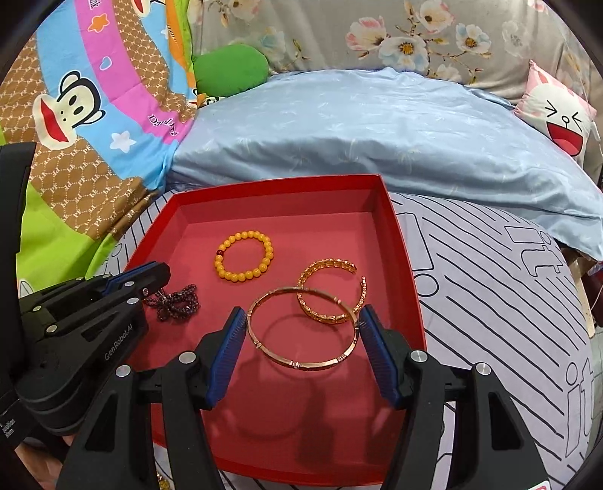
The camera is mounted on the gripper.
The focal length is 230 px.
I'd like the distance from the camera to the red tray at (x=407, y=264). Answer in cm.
about 13.9 cm
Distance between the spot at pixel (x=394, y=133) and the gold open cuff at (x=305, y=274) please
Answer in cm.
about 28.1 cm
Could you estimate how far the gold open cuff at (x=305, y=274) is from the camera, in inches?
about 7.8 in
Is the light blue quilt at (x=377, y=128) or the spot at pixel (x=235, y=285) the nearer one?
the spot at pixel (x=235, y=285)
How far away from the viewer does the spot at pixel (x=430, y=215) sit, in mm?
about 231 mm
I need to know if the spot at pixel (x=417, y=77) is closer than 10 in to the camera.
no
